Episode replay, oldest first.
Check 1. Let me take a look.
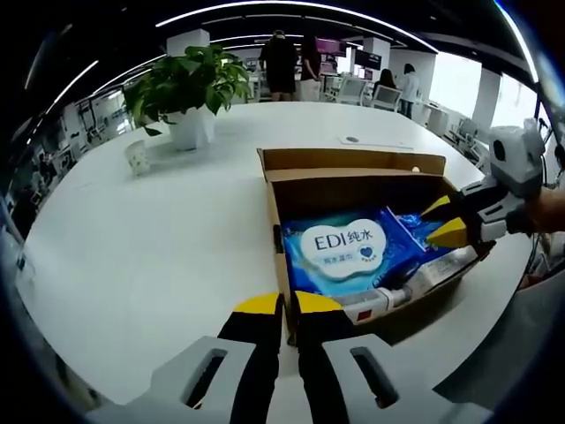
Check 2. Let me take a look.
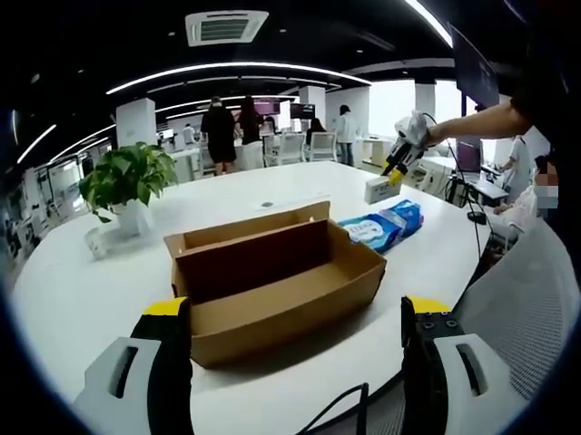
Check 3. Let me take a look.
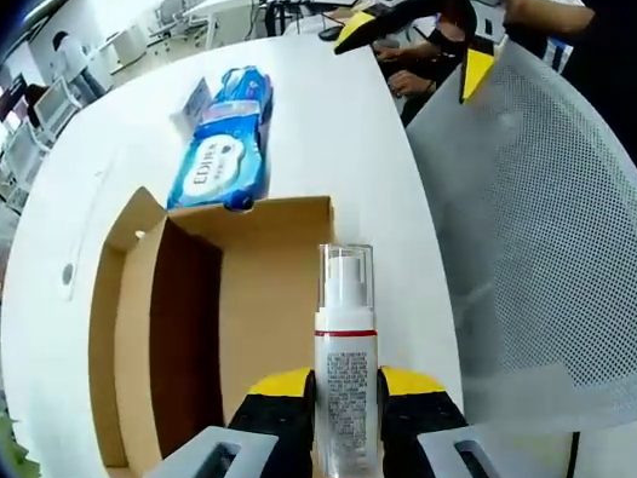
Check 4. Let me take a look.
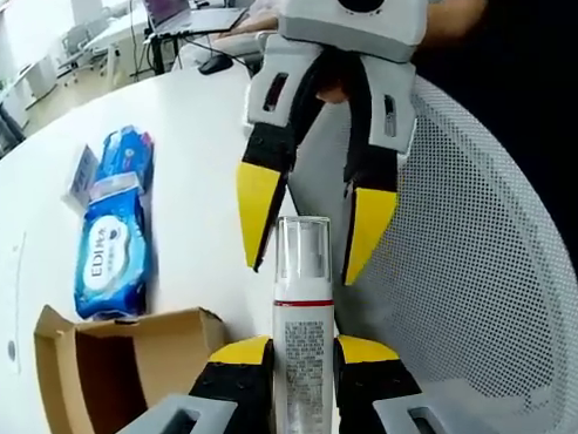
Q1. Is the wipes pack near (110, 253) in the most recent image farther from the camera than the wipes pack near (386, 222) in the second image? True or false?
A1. False.

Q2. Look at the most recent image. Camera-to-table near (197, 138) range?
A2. ~16.4 inches.

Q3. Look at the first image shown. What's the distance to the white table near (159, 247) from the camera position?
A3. ~9.4 inches.

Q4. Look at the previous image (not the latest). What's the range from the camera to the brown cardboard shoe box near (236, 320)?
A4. ~9.8 inches.

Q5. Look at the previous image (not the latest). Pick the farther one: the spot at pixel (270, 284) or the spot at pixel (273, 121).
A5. The spot at pixel (273, 121).

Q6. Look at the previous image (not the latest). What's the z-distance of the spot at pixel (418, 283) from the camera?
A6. ~10.3 inches.

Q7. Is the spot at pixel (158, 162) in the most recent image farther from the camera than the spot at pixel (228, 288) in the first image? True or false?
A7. True.

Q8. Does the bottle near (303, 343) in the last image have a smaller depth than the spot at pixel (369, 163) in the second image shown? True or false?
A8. True.

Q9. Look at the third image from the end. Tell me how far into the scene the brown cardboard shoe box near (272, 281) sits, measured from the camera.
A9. ~13.3 inches.

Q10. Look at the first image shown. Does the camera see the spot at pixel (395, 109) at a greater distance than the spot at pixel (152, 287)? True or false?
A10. True.

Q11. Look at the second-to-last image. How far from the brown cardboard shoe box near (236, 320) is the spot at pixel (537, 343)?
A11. ~11.9 inches.

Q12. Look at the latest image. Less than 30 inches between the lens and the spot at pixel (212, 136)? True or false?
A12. True.

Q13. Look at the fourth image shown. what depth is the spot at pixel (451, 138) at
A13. ~7.3 inches.

